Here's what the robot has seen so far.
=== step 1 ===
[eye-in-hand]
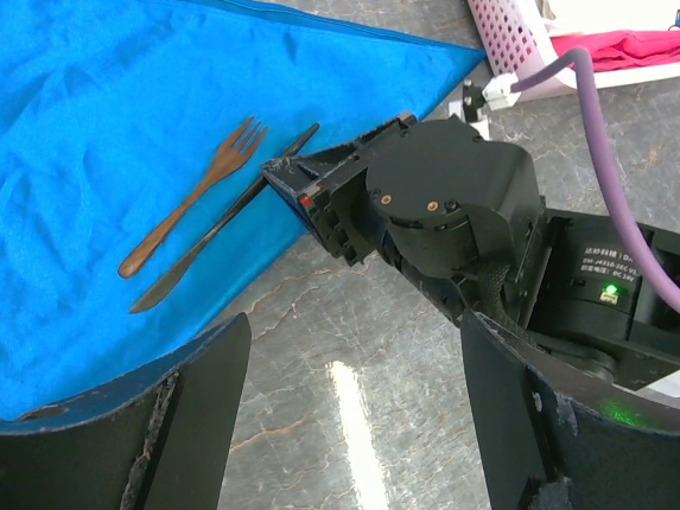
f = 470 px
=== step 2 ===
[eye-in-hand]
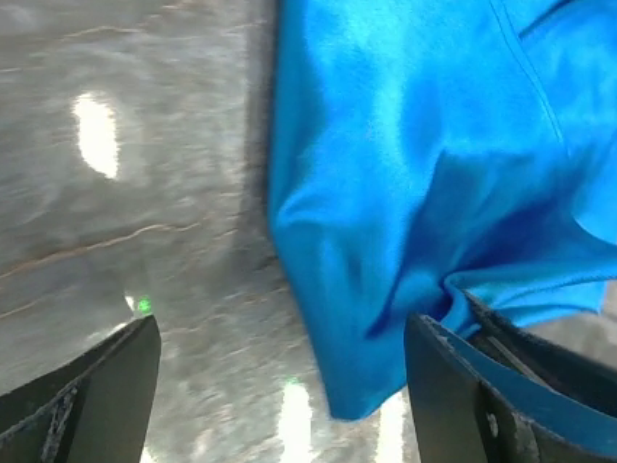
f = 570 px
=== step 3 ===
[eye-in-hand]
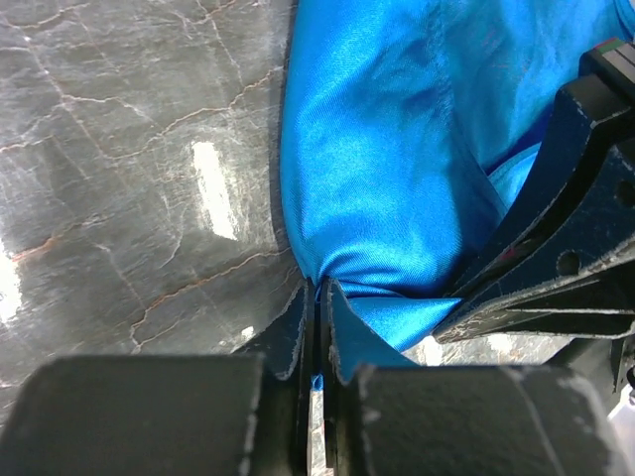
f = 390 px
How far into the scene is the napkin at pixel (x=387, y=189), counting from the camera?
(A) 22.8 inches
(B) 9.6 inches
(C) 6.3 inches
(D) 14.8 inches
(C)
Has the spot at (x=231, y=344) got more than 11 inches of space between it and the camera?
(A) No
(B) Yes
(A)
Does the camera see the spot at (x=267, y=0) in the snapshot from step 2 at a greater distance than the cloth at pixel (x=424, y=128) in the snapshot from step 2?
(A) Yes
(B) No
(B)
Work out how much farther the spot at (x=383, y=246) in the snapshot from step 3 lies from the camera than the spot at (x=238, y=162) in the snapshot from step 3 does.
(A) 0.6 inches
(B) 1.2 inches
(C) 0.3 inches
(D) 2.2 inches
(B)
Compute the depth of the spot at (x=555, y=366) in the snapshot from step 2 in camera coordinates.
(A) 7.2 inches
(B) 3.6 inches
(A)
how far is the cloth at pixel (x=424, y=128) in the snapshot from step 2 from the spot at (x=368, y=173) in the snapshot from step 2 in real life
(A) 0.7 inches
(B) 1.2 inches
(B)
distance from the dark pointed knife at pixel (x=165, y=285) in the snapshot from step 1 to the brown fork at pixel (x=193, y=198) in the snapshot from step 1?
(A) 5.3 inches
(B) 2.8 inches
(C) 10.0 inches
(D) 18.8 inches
(B)
